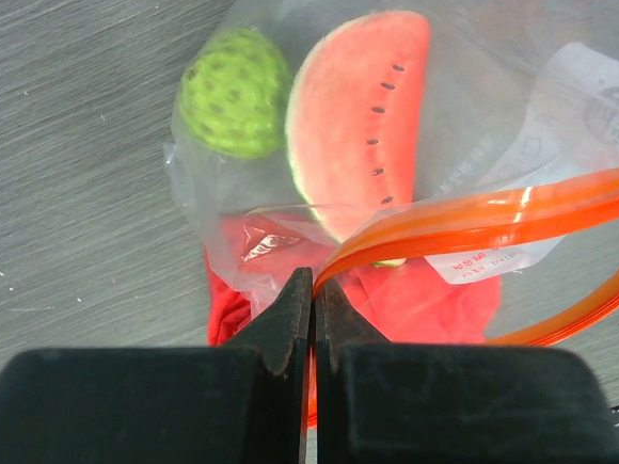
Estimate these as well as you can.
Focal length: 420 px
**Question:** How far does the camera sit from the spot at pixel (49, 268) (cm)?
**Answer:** Its depth is about 34.8 cm.

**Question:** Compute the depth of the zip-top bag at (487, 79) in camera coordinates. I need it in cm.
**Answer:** The zip-top bag at (487, 79) sits about 29.8 cm away.

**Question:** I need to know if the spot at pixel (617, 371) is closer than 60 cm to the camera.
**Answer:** yes

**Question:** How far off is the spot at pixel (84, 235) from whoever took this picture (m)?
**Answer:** Somewhere near 0.339 m.

